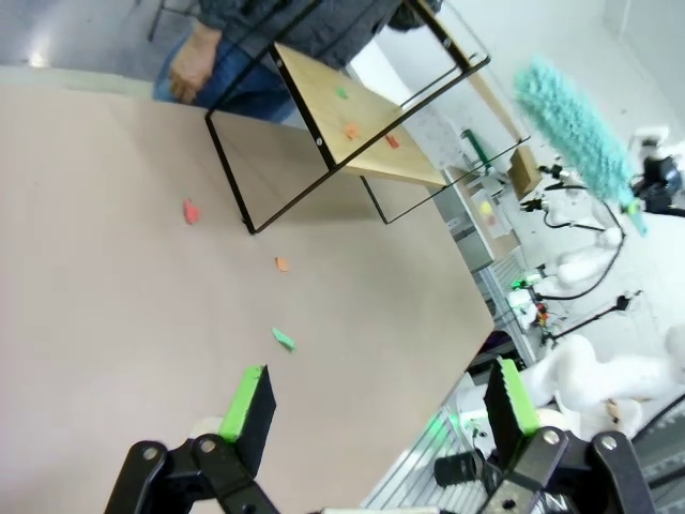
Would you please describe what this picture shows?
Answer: A two-jawed gripper reaches over a tan table with a black-framed wooden shelf and colourful scraps on it, while a person is at the far side and a fluffy teal duster and white robot arms are off to the right.
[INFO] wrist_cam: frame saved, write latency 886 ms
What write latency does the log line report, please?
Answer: The log line reports a write latency of 886 ms.
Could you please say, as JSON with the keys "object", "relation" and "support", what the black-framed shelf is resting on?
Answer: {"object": "black-framed shelf", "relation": "on", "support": "tan table"}
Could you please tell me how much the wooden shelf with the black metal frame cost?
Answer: I can't tell what the shelf cost from this photo.
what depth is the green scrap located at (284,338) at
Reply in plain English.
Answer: From where the picture was taken, the green scrap located at (284,338) is about 46.6cm away.
